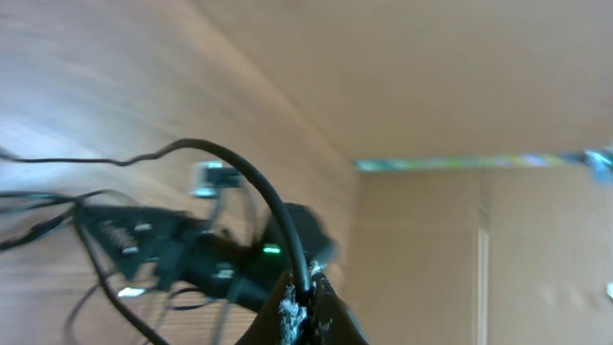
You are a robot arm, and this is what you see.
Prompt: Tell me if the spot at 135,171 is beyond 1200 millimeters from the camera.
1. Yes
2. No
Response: 2.

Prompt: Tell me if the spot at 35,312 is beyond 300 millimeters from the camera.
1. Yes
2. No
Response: 1.

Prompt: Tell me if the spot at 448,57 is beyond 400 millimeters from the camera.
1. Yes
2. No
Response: 1.

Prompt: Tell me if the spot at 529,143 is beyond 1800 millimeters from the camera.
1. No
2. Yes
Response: 1.

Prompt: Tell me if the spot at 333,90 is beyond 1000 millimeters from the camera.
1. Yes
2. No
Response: 2.

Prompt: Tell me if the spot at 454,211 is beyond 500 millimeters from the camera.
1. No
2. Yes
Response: 2.

